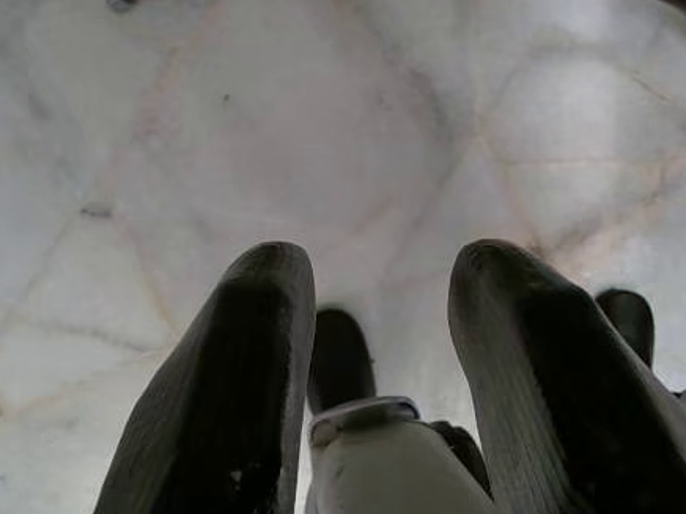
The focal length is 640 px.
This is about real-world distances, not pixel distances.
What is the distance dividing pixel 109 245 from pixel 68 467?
238mm

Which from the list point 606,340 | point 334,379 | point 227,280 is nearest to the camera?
point 606,340

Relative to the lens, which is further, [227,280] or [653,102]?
[653,102]

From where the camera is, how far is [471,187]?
0.684 meters

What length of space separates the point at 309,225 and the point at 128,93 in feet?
0.794

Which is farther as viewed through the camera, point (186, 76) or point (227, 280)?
point (186, 76)

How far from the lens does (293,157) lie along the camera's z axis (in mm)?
680

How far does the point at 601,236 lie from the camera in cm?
68.7

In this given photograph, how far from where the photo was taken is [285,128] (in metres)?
0.680

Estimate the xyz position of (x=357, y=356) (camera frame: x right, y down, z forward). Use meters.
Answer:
(0.015, 0.102, 0.672)

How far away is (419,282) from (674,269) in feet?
0.904

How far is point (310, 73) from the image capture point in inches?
26.76

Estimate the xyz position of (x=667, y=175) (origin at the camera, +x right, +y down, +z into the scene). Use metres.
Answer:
(0.352, -0.089, 0.689)

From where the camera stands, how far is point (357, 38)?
2.232 ft

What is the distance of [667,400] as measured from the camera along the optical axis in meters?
0.069

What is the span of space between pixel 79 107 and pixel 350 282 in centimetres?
34.7

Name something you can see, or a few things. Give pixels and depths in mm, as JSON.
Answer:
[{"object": "pale floor", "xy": [299, 109], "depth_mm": 680}]

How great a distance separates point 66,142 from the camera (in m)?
0.676
